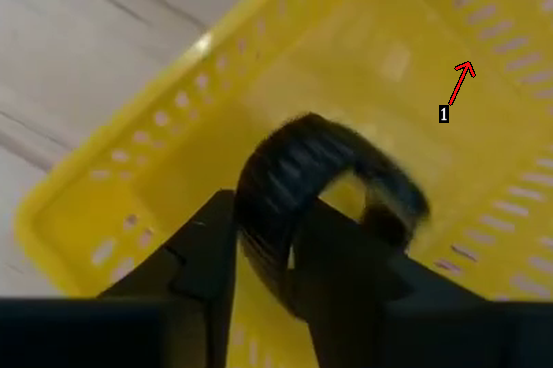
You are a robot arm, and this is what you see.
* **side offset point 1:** right 8 centimeters
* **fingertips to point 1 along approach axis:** 7 centimeters
